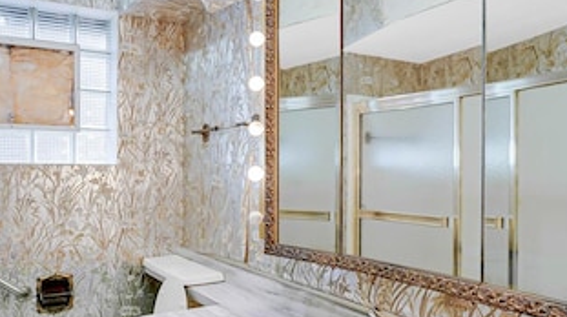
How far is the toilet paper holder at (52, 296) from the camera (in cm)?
238.3
